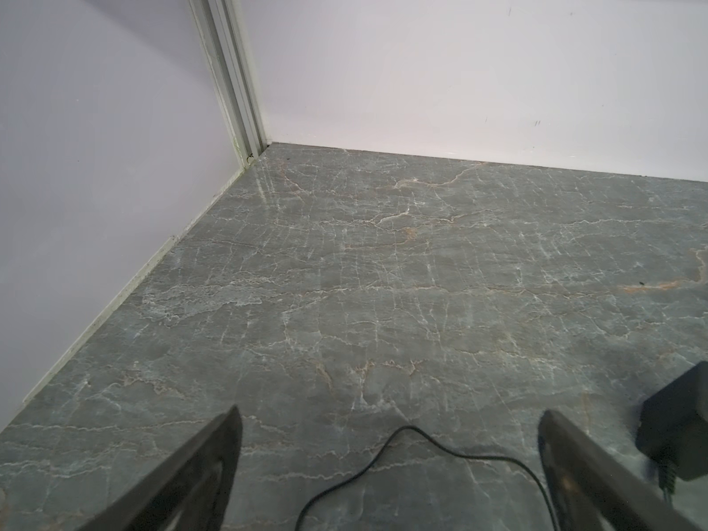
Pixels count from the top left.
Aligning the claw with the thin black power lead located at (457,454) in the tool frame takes 4.4 cm to the right and 7.9 cm down.
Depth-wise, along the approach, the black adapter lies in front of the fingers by 2.9 cm.
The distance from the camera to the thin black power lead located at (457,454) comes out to 16.8 cm.
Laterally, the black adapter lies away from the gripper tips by 14.9 cm to the right.
